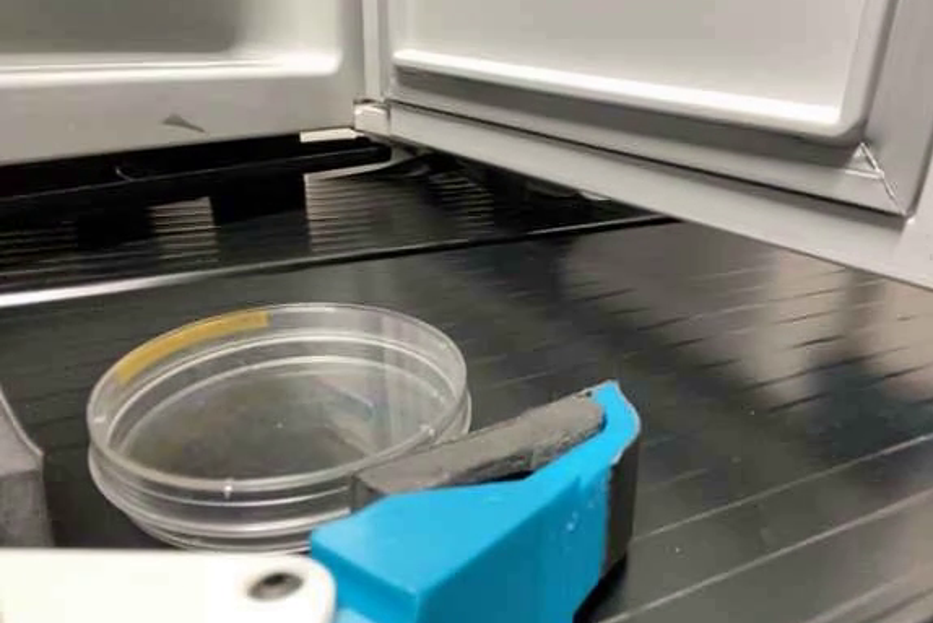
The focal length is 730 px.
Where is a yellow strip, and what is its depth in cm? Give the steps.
Pixel: (212, 329)
Edges: (114, 370), (265, 311)
Apparent size = sqrt((265 - 114)**2 + (370 - 311)**2) = 162 px
Physical size ~ 4.8 cm
Distance from the camera = focal length * physical size / apparent size = 730 * 4.8 / 162 = 21.6 cm
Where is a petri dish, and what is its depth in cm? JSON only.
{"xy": [236, 423], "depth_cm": 20.3}
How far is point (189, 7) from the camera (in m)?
0.509
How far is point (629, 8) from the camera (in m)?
0.279
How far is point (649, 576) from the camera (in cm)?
16.4
